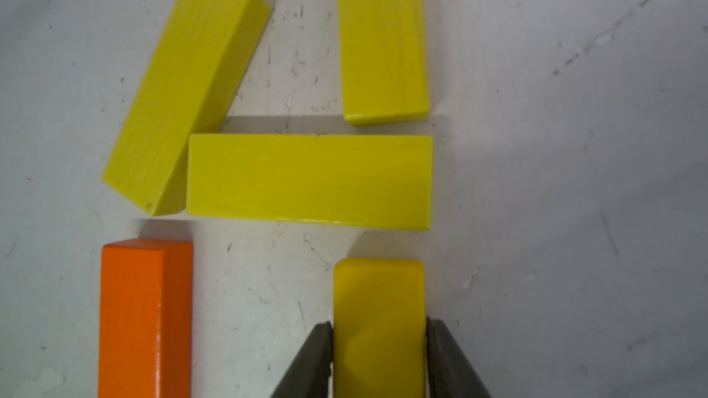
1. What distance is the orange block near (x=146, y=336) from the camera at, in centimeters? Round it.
Roughly 11 cm from the viewpoint.
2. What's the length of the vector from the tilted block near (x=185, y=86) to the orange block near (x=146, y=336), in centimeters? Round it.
It comes to 9 cm.
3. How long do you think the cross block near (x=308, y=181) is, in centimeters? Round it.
It comes to about 9 cm.
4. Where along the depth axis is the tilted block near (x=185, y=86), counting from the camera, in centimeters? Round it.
About 11 cm.
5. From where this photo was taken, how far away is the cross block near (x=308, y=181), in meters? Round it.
The cross block near (x=308, y=181) sits about 0.10 m away.
